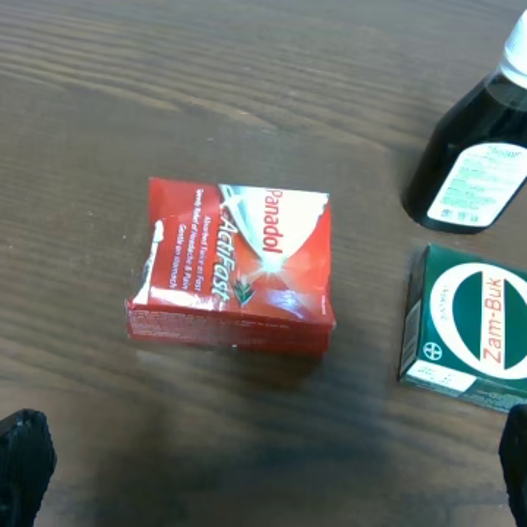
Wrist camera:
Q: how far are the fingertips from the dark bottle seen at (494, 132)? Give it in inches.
It measures 6.9 in.

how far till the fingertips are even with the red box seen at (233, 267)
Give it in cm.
Estimated 10.5 cm.

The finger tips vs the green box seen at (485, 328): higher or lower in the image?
The finger tips are lower in the image.

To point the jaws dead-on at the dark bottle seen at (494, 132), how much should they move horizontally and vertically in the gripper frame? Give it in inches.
To line the gripper up with the dark bottle seen at (494, 132) in its own frame, it should move 3.9 in right and 1.3 in up.

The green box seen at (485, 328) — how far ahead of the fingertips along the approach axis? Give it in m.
The green box seen at (485, 328) is 0.098 m ahead.

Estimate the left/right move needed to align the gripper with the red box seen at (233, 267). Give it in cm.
Probably 1.3 cm left.

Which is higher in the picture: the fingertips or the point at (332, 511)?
The fingertips are higher in the picture.

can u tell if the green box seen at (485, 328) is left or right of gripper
Right, judging by the image.

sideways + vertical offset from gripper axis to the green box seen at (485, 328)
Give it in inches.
Aligning the claw with the green box seen at (485, 328) in the tool frame takes 3.7 in right and 1.6 in down.

